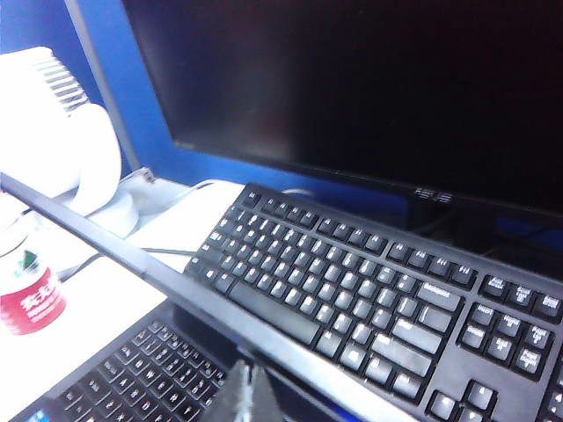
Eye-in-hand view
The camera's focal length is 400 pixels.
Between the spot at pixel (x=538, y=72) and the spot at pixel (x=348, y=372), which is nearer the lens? the spot at pixel (x=538, y=72)
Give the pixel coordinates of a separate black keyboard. (x=369, y=294)
